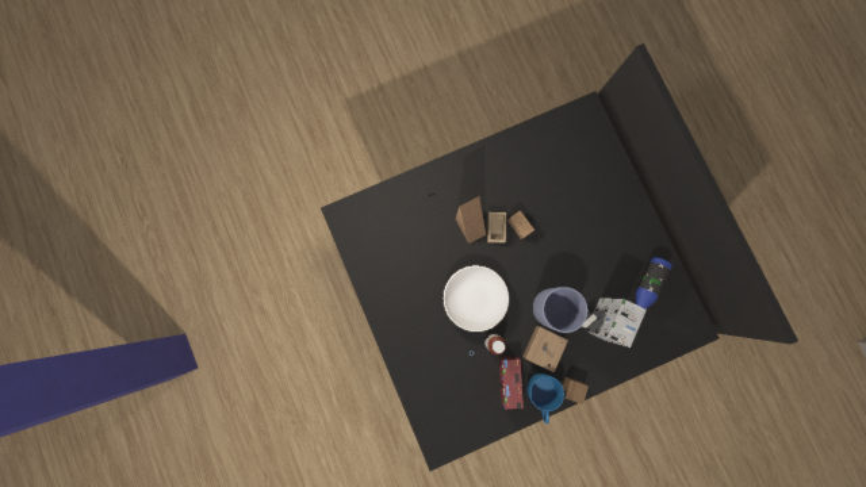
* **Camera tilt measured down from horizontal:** 84°
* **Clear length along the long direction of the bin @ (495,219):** 2.9 inches
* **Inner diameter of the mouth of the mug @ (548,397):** 3.4 inches
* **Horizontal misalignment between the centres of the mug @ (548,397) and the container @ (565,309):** 8.8 inches
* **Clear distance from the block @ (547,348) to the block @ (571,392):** 1.7 inches
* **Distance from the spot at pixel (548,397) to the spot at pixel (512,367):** 6.0 inches
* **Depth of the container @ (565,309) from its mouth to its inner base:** 4.6 inches
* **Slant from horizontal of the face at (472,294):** 0°
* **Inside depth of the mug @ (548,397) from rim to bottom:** 2.6 inches
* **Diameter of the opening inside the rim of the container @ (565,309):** 4.3 inches
